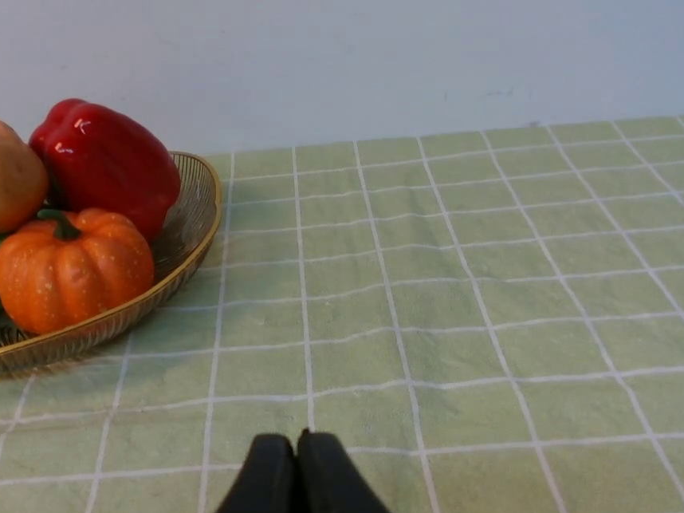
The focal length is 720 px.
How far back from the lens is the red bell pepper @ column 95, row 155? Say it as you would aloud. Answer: forty-one centimetres
